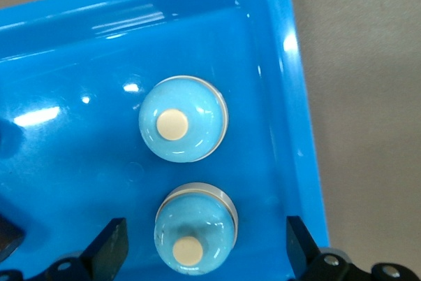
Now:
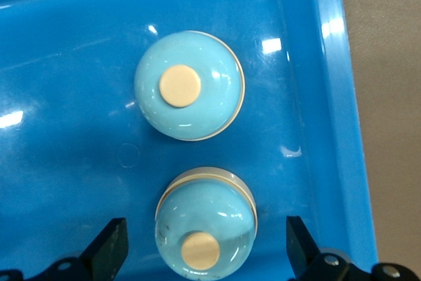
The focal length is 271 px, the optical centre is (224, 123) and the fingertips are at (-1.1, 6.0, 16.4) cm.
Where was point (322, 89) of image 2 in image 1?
[285, 115]
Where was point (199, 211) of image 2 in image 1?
[188, 219]
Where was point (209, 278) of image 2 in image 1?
[195, 273]
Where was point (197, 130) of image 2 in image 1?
[188, 155]
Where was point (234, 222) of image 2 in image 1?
[216, 228]
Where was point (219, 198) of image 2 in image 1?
[205, 209]
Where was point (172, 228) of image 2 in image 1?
[167, 232]
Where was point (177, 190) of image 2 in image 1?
[173, 201]
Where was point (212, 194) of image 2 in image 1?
[200, 206]
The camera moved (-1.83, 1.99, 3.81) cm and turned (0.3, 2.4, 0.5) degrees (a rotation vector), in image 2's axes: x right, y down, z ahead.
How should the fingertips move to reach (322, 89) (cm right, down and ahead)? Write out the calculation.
Same point in image 1: (285, 115)
Lens distortion: small
Without the rotation = (285, 115) rotated by (-0.3, -2.4, -0.5) degrees = (273, 116)
Disparity in x = 273 - 322 = -49 px
Pixels from centre = 273 - 224 = 49 px
Depth = (focal length * move right - pixels from centre * move ahead) / disparity = (271 * (-1.83) - 49 * 3.81) / (-49) = (-495.93 - 186.69) / (-49) = -682.62 / (-49) = 13.9 cm
Right of the camera = (x - centre x) * depth / focal length = (322 - 224) * 13.9 / 271 = 5.0 cm
Down from the camera = (y - centre y) * depth / focal length = (89 - 123) * 13.9 / 271 = -1.7 cm
From the fingertips = (right, down, depth) - fingertips = (5.0, -1.7, 13.9) - (-1.1, 6.0, 16.4) = (6.1, -7.7, -2.5) cm
Between the fingers? no
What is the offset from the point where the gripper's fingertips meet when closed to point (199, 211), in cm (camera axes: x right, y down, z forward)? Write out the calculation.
Same point in image 1: (188, 219)
Lens distortion: small
Without the rotation = (188, 219) rotated by (-0.3, -2.4, -0.5) degrees = (177, 222)
Disparity in x = 177 - 199 = -22 px
Pixels from centre = 177 - 224 = -47 px
Depth = (focal length * move right - pixels from centre * move ahead) / disparity = (271 * (-1.83) - (-47) * 3.81) / (-22) = (-495.93 - (-179.07)) / (-22) = -316.86 / (-22) = 14.4 cm
Right of the camera = (x - centre x) * depth / focal length = (199 - 224) * 14.4 / 271 = -1.3 cm
Down from the camera = (y - centre y) * depth / focal length = (211 - 123) * 14.4 / 271 = 4.7 cm
From the fingertips = (right, down, depth) - fingertips = (-1.3, 4.7, 14.4) - (-1.1, 6.0, 16.4) = (-0.2, -1.3, -2.0) cm
Between the fingers? maybe
